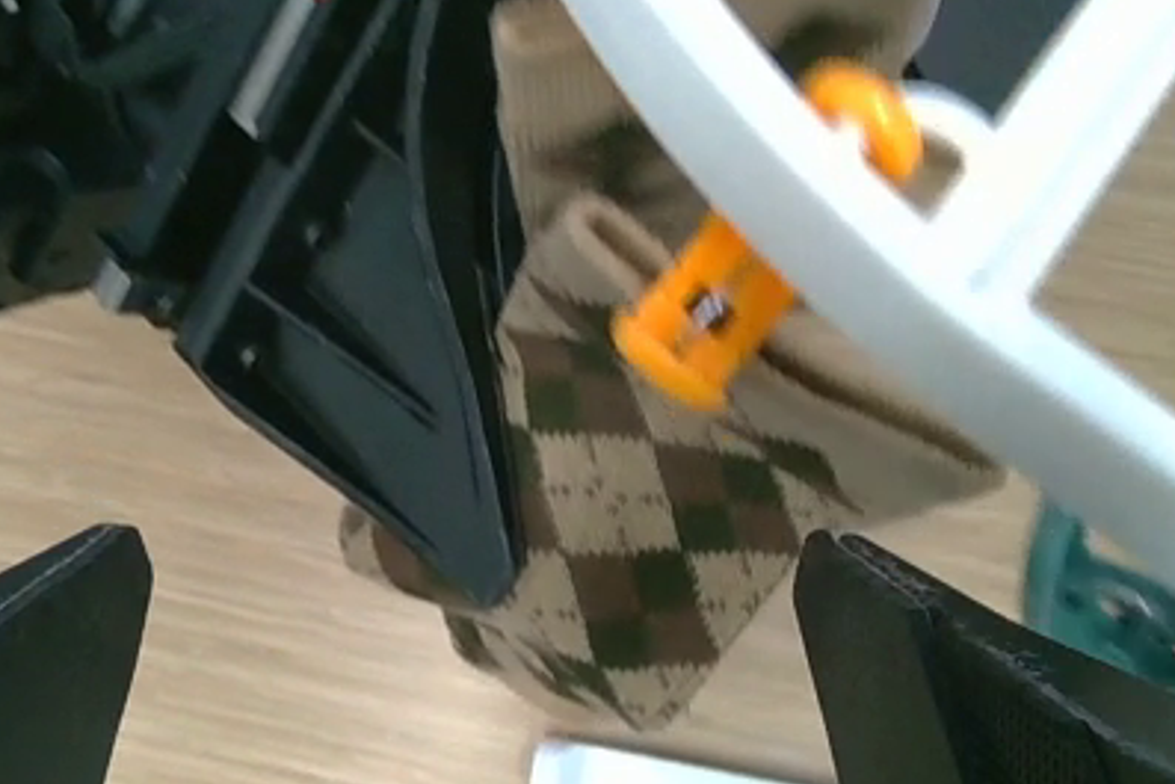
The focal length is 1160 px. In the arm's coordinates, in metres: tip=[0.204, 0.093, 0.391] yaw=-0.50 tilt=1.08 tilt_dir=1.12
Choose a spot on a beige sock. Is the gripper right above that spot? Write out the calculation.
Beige sock: at (667, 513)
Spot straight below the gripper: (509, 582)
Error right in the image ≈ 0.029 m
Error up in the image ≈ 0.012 m
Image right, in the arm's axes = (cos(yaw), sin(yaw)) = (cos(-0.50), sin(-0.50)) = (0.878, -0.479)
Image up, in the arm's axes = (-sin(yaw), cos(yaw)) = (0.479, 0.878)
Move = error right × image right + error up × image up = 0.029 × (0.878, -0.479) + 0.012 × (0.479, 0.878) = (0.031, -0.003) m
New position = tip + move = (0.204, 0.093) + (0.031, -0.003) = (0.235, 0.090) m
Distance to move = √(0.031² + (-0.003)²) = 0.031 m
Lined up (within 0.02 m)? 0.031 ≥ 0.02, so no
